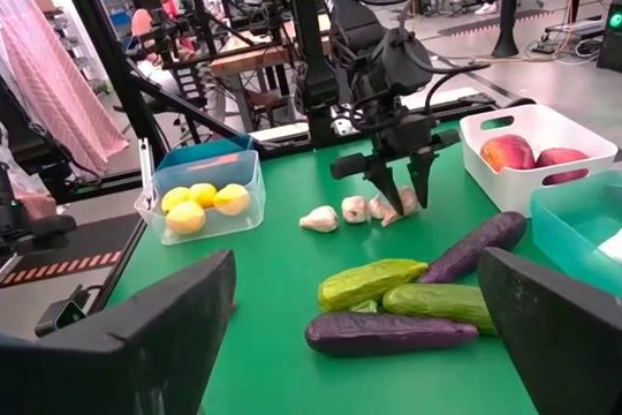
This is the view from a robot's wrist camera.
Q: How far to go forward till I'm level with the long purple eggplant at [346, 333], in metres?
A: About 0.212 metres
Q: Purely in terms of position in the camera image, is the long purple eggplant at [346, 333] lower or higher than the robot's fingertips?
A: Lower
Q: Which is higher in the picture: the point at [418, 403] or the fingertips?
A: The fingertips
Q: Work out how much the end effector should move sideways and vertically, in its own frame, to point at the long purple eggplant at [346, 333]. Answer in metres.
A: Right 0.012 metres, down 0.193 metres
